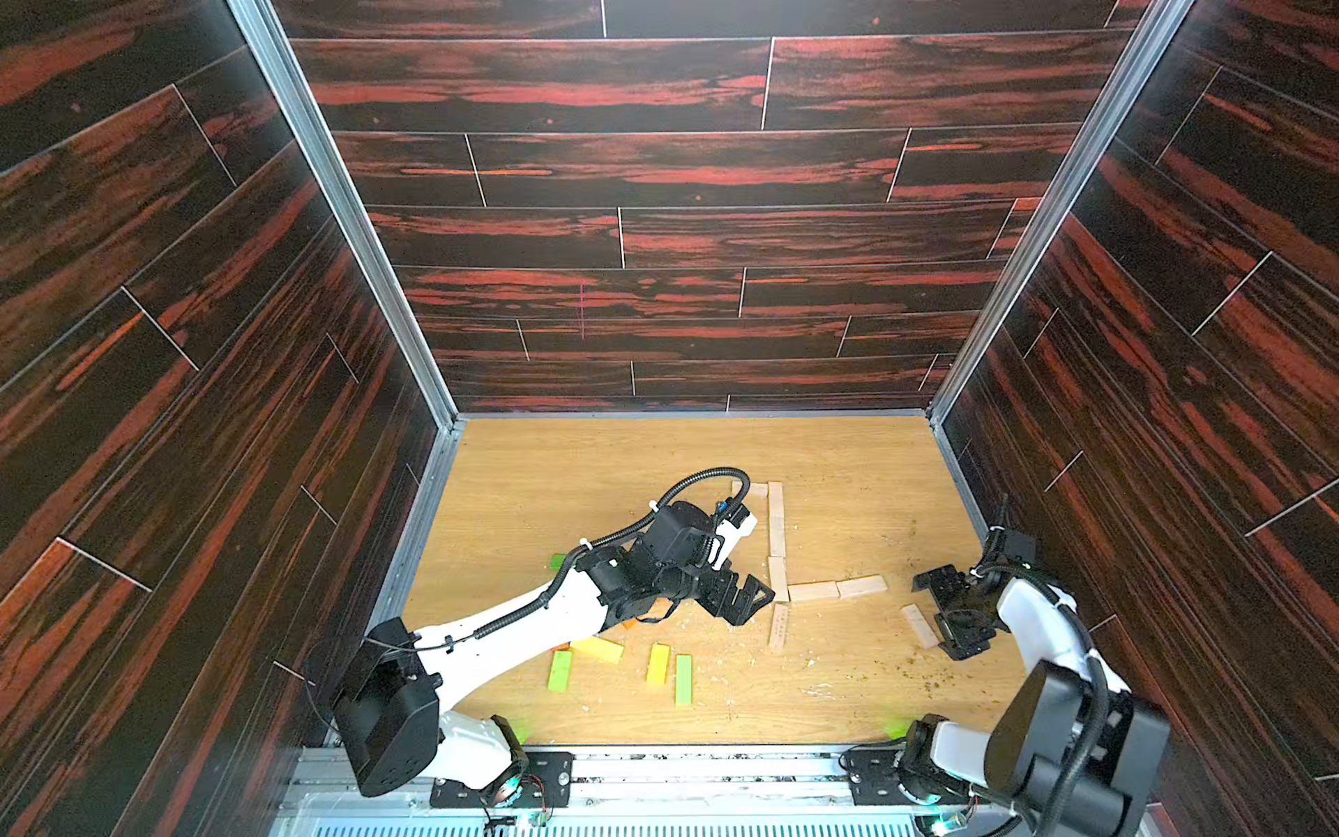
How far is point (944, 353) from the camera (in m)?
1.129
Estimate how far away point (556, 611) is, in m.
0.510
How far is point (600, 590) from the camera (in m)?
0.542
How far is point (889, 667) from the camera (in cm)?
85.8
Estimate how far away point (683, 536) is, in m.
0.581
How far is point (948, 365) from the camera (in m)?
1.142
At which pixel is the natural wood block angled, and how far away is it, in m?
(863, 585), 0.957 m
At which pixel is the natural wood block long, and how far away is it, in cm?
(775, 489), 106.6 cm
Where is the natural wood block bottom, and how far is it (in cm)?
(779, 628), 88.3 cm
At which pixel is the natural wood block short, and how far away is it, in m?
(801, 591), 0.910 m
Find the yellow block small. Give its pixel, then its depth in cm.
(657, 674), 83.7 cm
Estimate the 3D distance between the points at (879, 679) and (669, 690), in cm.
34.6
